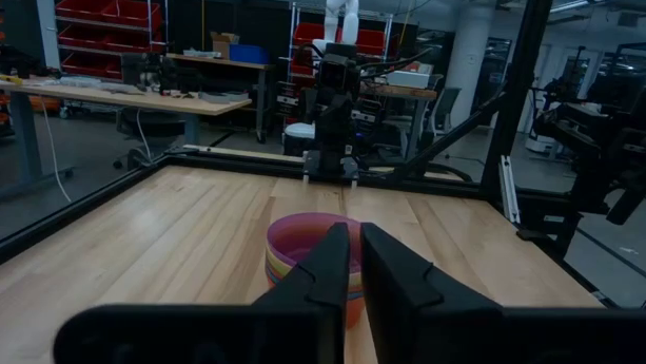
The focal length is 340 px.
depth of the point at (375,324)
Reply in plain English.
0.09 m, roughly.
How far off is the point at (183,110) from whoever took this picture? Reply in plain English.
Its depth is about 2.08 m.
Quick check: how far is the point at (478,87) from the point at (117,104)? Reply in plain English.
Around 5.05 m, point to point.
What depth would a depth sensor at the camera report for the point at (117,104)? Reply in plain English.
2.12 m from the camera.
